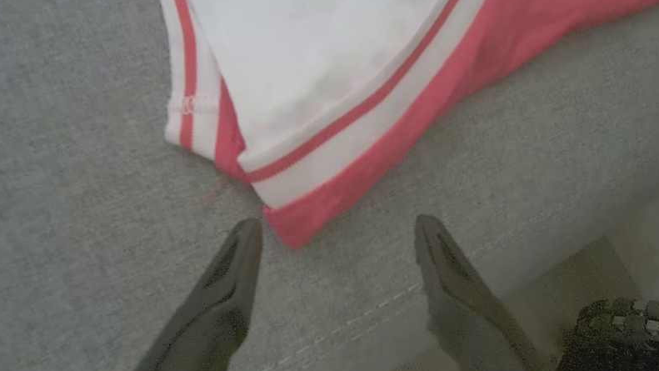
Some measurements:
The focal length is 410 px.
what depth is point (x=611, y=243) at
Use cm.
59.9 centimeters, roughly.
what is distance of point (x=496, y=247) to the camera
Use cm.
Maybe 16.7 centimeters.
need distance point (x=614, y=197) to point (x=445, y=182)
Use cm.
10.5 centimeters
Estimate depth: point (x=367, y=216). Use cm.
The depth is 14.5 centimeters.
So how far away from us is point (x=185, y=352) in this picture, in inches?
2.7 inches.
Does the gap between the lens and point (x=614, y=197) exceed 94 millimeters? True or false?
true
